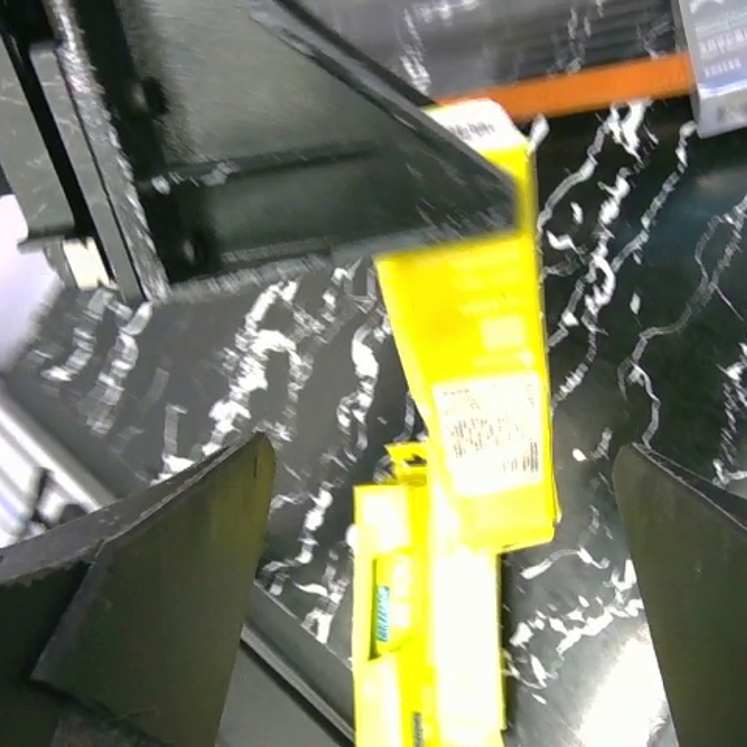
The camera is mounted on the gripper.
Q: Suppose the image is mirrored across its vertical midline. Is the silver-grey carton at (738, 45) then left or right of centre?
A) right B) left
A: B)
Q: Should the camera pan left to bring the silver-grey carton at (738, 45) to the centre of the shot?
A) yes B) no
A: B)
